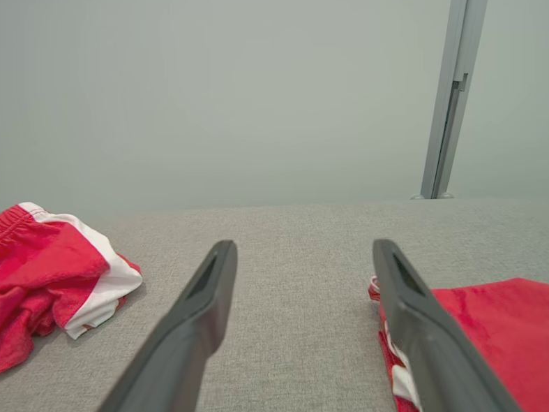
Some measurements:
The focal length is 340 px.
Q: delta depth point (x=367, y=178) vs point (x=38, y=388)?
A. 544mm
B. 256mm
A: A. 544mm
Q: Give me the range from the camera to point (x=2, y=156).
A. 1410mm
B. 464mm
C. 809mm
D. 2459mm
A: C. 809mm
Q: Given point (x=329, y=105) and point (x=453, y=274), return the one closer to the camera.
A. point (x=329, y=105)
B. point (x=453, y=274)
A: B. point (x=453, y=274)
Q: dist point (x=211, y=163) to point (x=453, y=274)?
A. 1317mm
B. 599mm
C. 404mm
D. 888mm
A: B. 599mm
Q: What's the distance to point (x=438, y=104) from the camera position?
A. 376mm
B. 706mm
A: B. 706mm
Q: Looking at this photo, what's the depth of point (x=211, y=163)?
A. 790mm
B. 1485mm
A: A. 790mm
